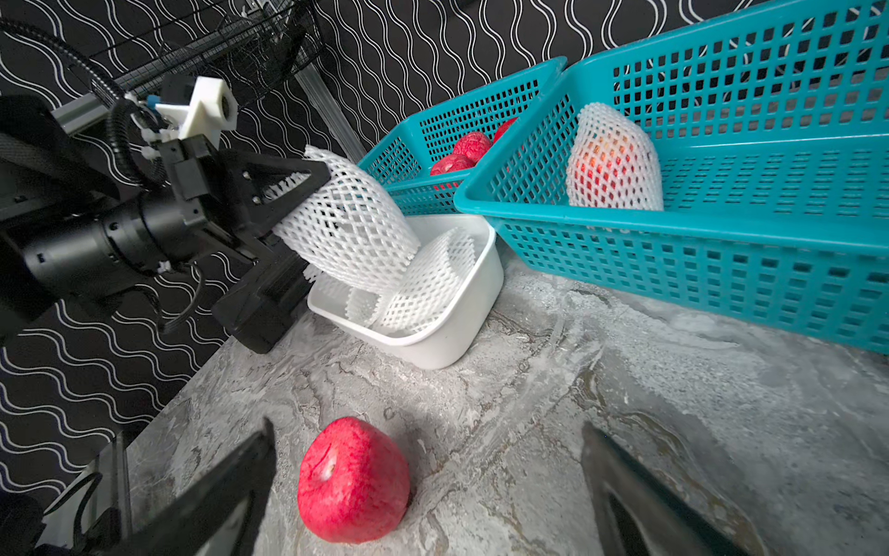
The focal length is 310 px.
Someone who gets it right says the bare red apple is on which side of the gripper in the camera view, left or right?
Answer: left
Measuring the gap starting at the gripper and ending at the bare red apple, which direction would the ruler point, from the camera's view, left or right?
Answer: left
